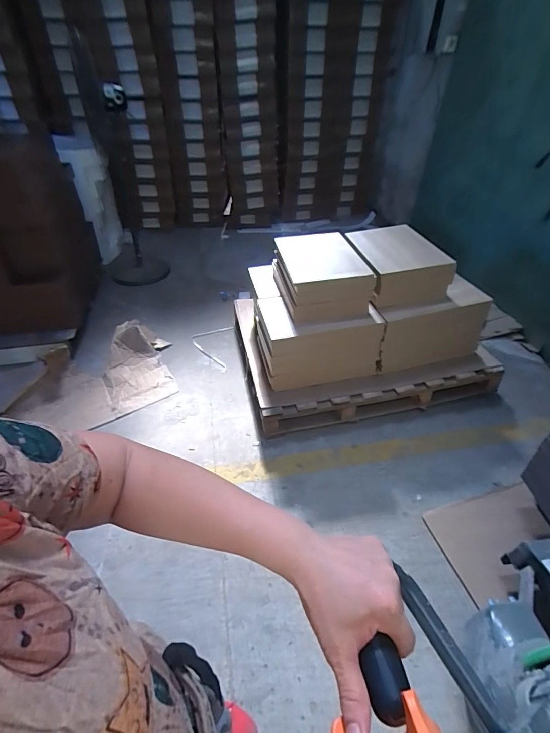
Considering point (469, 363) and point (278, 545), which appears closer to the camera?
point (278, 545)

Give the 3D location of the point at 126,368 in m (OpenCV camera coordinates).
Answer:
(-0.845, 0.013, 2.017)

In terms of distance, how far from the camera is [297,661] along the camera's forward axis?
106.1cm

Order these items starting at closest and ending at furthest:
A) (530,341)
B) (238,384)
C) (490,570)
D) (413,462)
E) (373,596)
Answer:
(373,596), (490,570), (413,462), (238,384), (530,341)

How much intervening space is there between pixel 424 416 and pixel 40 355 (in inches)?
82.59

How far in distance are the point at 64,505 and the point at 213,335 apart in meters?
2.10

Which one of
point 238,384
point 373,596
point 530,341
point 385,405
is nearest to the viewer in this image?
point 373,596

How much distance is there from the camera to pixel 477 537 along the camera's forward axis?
1.28 meters

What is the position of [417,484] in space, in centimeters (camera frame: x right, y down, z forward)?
(59.1, 49.0, 147.5)

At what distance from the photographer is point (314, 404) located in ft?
5.38

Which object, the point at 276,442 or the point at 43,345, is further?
the point at 43,345

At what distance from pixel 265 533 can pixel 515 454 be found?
166.9 cm

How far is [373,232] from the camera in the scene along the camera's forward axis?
1.92 meters

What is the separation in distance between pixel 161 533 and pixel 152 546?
113.2 centimetres

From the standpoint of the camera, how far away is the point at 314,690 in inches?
39.80

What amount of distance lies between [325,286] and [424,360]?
0.64 meters

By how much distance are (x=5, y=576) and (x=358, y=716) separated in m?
0.25

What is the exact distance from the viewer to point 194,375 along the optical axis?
2.06 m

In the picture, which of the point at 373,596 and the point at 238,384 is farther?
the point at 238,384

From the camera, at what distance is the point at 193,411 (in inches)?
72.32

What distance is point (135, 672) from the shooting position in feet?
0.67

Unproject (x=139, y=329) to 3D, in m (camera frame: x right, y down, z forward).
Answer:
(-0.819, -0.223, 2.137)

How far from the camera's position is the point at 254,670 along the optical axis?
3.442ft
